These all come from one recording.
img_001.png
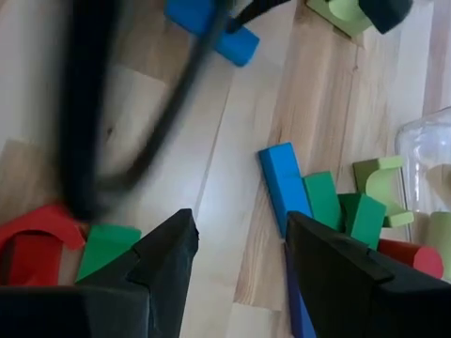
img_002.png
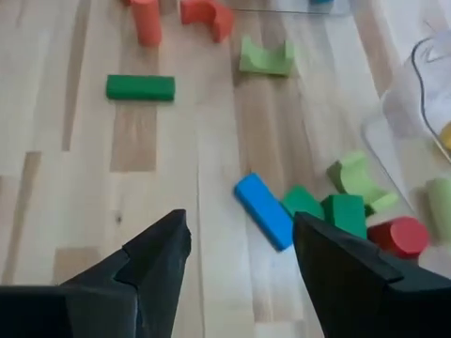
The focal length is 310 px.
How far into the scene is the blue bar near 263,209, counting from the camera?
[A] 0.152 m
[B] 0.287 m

[B] 0.287 m

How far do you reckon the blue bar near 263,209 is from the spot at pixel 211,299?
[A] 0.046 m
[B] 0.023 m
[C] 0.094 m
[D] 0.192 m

[C] 0.094 m

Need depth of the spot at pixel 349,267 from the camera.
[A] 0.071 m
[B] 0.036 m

[A] 0.071 m

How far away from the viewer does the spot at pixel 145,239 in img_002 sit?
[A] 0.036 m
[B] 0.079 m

[B] 0.079 m

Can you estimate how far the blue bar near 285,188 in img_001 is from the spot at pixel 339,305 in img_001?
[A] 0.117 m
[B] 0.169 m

[B] 0.169 m

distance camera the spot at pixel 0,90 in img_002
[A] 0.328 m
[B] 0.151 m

[A] 0.328 m

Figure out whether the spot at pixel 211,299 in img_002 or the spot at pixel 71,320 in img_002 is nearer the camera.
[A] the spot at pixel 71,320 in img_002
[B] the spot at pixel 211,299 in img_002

[A] the spot at pixel 71,320 in img_002

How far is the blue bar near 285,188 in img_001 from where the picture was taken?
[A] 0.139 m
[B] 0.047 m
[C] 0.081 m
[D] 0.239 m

[D] 0.239 m

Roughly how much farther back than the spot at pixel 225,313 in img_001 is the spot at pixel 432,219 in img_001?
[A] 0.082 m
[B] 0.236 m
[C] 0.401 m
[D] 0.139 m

[A] 0.082 m

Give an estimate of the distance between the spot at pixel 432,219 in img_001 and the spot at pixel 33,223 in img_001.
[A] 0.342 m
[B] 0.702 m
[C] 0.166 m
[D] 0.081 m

[A] 0.342 m

